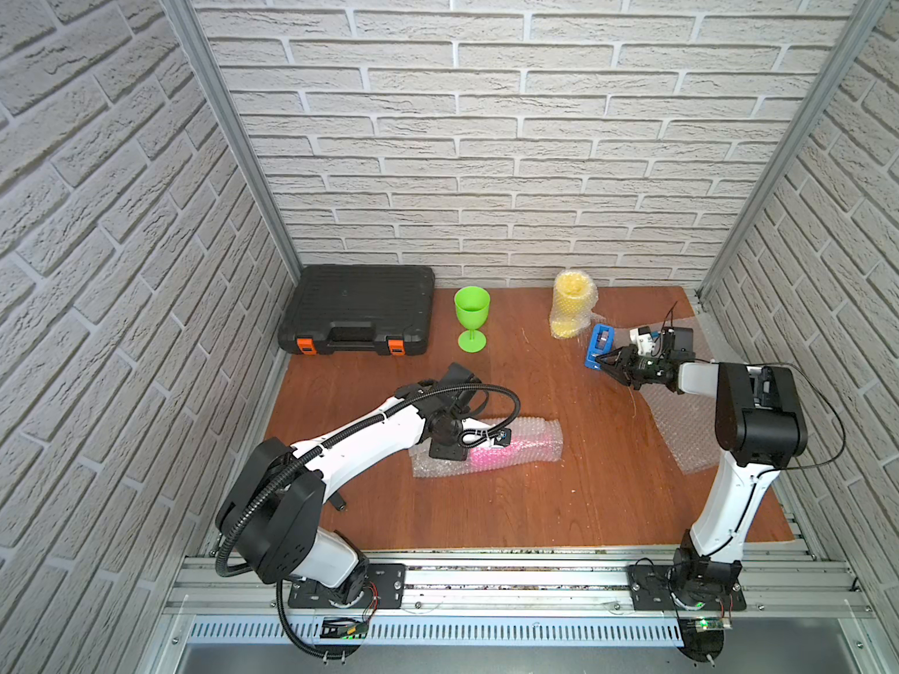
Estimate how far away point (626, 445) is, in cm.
93.1
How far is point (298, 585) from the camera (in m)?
0.752
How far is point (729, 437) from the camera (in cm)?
57.0
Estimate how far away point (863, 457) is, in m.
0.747
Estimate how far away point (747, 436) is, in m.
0.552
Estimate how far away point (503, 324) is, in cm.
115.9
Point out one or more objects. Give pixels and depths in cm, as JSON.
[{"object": "yellow plastic wine glass", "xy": [572, 288], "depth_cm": 105.3}, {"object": "pink plastic wine glass", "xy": [520, 449], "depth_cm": 82.8}, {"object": "black plastic tool case", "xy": [340, 307], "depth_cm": 110.5}, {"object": "aluminium mounting rail", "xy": [468, 596], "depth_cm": 74.9}, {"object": "green plastic wine glass", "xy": [472, 303], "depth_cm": 103.3}]
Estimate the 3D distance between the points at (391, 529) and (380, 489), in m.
0.084
